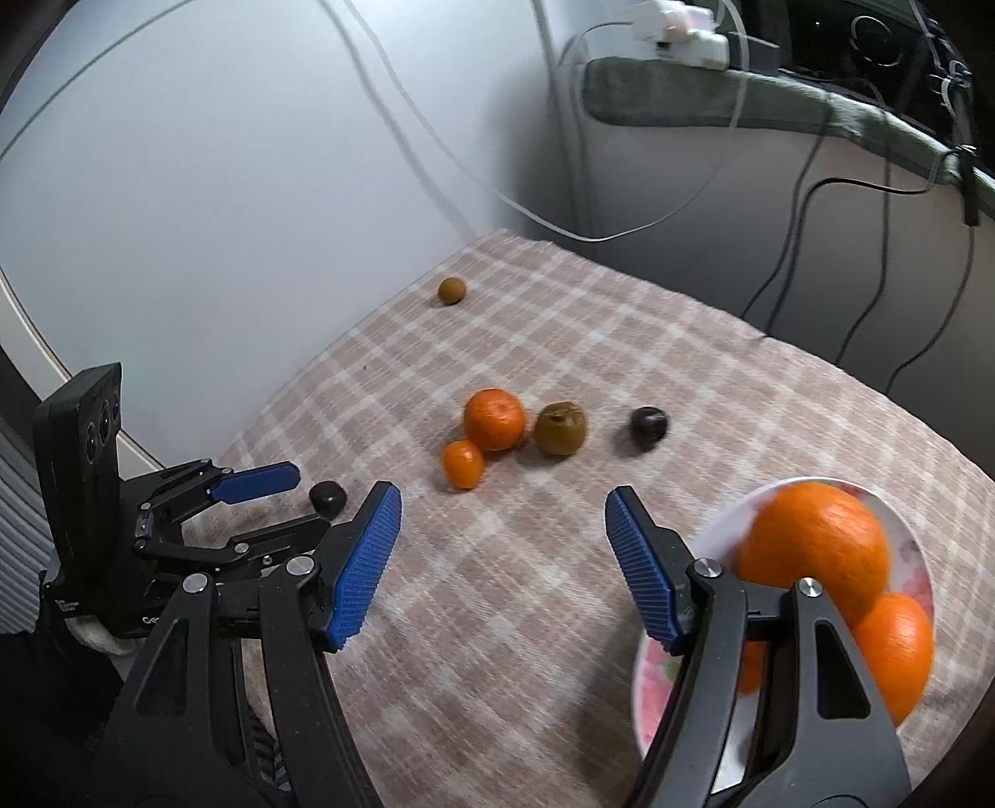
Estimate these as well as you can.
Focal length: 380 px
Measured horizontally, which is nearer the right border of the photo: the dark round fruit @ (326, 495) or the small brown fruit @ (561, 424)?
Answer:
the small brown fruit
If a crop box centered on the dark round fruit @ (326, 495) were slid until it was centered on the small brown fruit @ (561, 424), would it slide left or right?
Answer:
right
